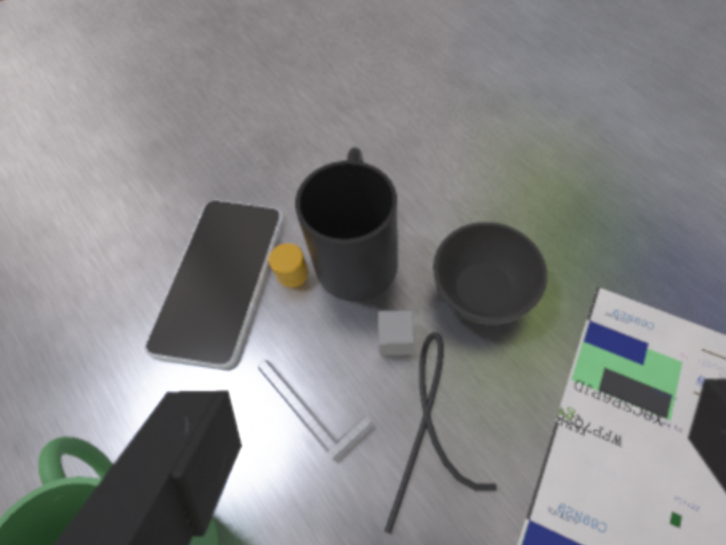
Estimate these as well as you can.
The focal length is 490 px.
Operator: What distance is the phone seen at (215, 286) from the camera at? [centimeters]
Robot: Looks like 39.4 cm.
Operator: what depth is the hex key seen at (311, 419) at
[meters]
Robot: The hex key seen at (311, 419) sits about 0.337 m away.
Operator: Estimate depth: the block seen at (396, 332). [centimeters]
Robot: 34.5 cm or so.
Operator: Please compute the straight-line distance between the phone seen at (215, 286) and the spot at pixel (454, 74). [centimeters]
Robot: Around 32.1 cm, point to point.
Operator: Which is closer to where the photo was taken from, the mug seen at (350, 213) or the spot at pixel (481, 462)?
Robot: The closer one is the spot at pixel (481, 462).
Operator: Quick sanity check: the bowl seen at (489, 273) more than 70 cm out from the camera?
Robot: no
